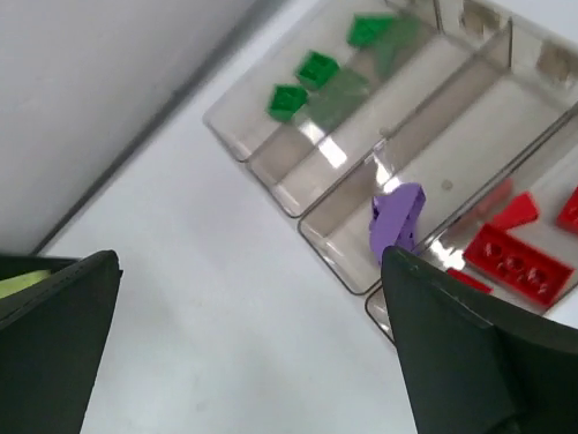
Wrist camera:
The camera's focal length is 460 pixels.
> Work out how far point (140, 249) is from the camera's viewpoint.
49.2cm
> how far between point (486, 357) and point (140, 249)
45.5cm
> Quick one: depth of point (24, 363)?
9.0cm
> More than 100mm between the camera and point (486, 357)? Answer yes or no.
no
